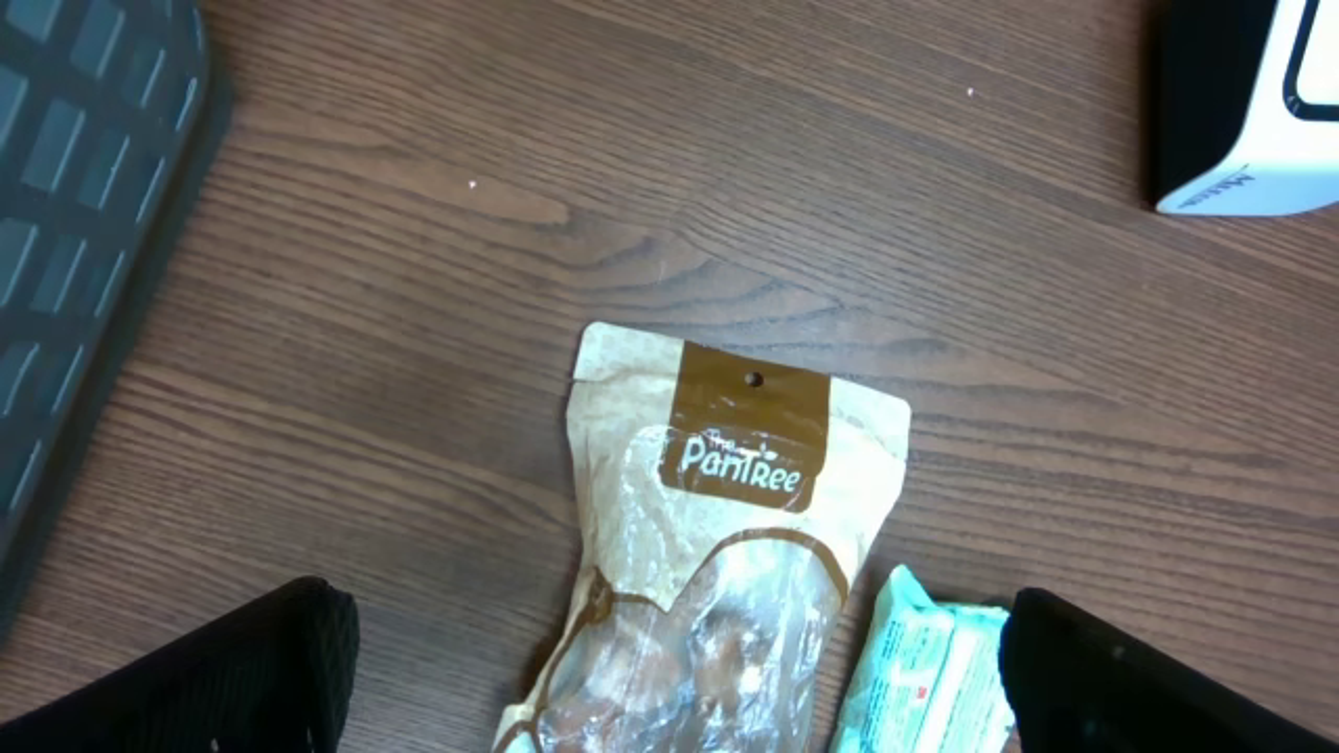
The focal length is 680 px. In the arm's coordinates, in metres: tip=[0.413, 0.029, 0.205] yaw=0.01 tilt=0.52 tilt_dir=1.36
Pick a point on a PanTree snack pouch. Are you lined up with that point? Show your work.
PanTree snack pouch: pixel (741, 450)
Spot straight below the gripper: (614, 483)
Gap right in the picture ≈ 0.053 m
Gap up in the picture ≈ 0.013 m
Picture right, in the arm's axes = (cos(yaw), sin(yaw)) = (cos(0.01), sin(0.01)) = (1.000, 0.010)
Picture up, in the arm's axes = (-sin(yaw), cos(yaw)) = (-0.010, 1.000)
Move = gap right * picture right + gap up * picture up = 0.053 * (1.000, 0.010) + 0.013 * (-0.010, 1.000) = (0.053, 0.014) m
New position = tip + move = (0.413, 0.029) + (0.053, 0.014) = (0.466, 0.043) m
Distance to move = sqrt(0.053^2 + 0.014^2) = 0.055 m
Lined up (within 0.02 m)? 0.055 >= 0.02, so no
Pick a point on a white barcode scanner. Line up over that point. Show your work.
White barcode scanner: pixel (1247, 65)
Spot straight below the gripper: (614, 483)
Gap right in the picture ≈ 0.255 m
Gap up in the picture ≈ 0.171 m
Picture right, in the arm's axes = (cos(yaw), sin(yaw)) = (cos(0.01), sin(0.01)) = (1.000, 0.010)
Picture up, in the arm's axes = (-sin(yaw), cos(yaw)) = (-0.010, 1.000)
Move = gap right * picture right + gap up * picture up = 0.255 * (1.000, 0.010) + 0.171 * (-0.010, 1.000) = (0.253, 0.174) m
New position = tip + move = (0.413, 0.029) + (0.253, 0.174) = (0.666, 0.203) m
Distance to move = sqrt(0.253^2 + 0.174^2) = 0.307 m
Lined up to begin with (within 0.02 m)? 0.307 >= 0.02, so no
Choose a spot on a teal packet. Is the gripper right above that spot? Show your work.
Teal packet: pixel (927, 708)
Spot straight below the gripper: (614, 483)
Gap right in the picture ≈ 0.135 m
Gap up in the picture ≈ -0.096 m
Picture right, in the arm's axes = (cos(yaw), sin(yaw)) = (cos(0.01), sin(0.01)) = (1.000, 0.010)
Picture up, in the arm's axes = (-sin(yaw), cos(yaw)) = (-0.010, 1.000)
Move = gap right * picture right + gap up * picture up = 0.135 * (1.000, 0.010) + (-0.096) * (-0.010, 1.000) = (0.136, -0.095) m
New position = tip + move = (0.413, 0.029) + (0.136, -0.095) = (0.549, -0.066) m
Distance to move = sqrt(0.136^2 + (-0.095)^2) = 0.166 m
Lined up (within 0.02 m)? 0.166 >= 0.02, so no
